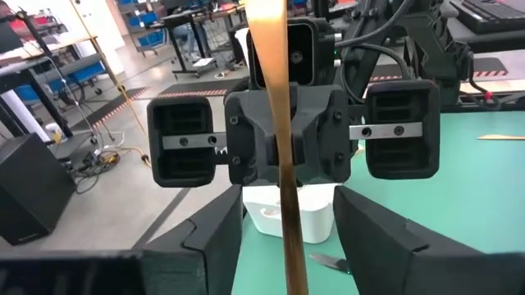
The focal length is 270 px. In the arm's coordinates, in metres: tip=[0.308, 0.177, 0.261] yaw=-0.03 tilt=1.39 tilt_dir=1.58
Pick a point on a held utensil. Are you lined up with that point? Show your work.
Held utensil: pixel (279, 140)
Spot straight below the gripper: (289, 196)
Error right in the picture ~ 0.001 m
Error up in the picture ~ 0.001 m
Picture right, in the arm's axes = (cos(yaw), sin(yaw)) = (cos(-0.03), sin(-0.03)) = (1.000, -0.030)
Picture up, in the arm's axes = (-sin(yaw), cos(yaw)) = (0.030, 1.000)
Move = error right * picture right + error up * picture up = 0.001 * (1.000, -0.030) + 0.001 * (0.030, 1.000) = (0.001, 0.001) m
Goal = tip + move = (0.308, 0.177) + (0.001, 0.001) = (0.309, 0.178) m
Distance to move = sqrt(0.001**2 + 0.001**2) = 0.001 m
Lined up (within 0.02 m)? 0.001 < 0.02, so yes
